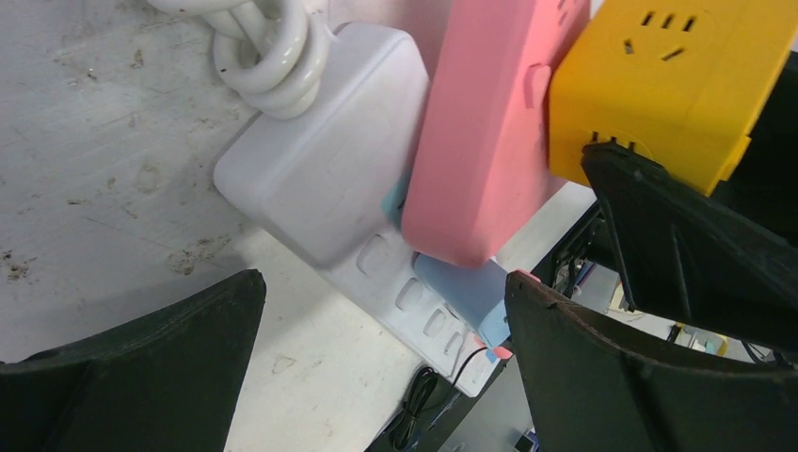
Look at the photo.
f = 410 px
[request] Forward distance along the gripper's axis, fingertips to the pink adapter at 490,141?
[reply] About 2.5 centimeters along the axis.
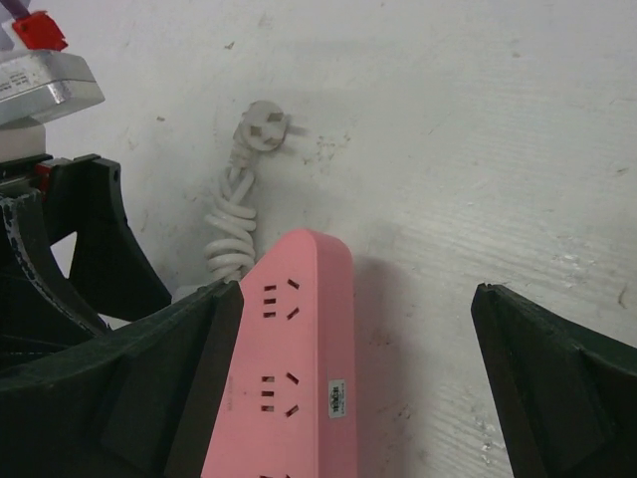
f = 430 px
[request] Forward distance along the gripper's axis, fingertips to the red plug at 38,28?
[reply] About 11.8 centimeters along the axis.
